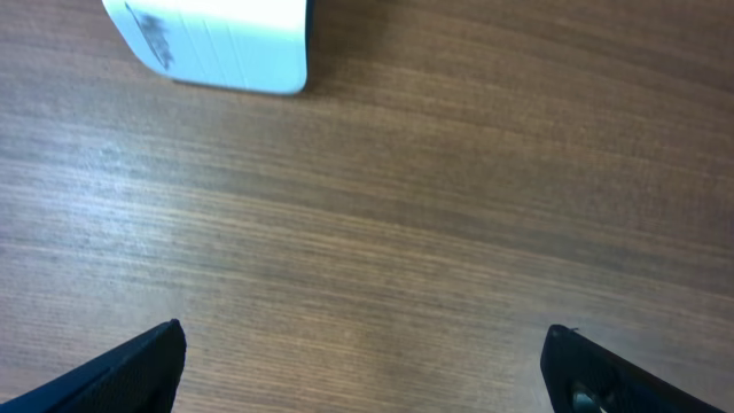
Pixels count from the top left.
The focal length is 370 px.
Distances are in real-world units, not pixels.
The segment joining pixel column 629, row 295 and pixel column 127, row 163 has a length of 28.1 cm.
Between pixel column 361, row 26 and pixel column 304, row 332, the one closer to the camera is pixel column 304, row 332.
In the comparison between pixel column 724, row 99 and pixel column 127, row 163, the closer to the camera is pixel column 127, row 163.
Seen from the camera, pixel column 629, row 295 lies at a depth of 20.4 cm.
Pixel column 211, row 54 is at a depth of 18.2 cm.
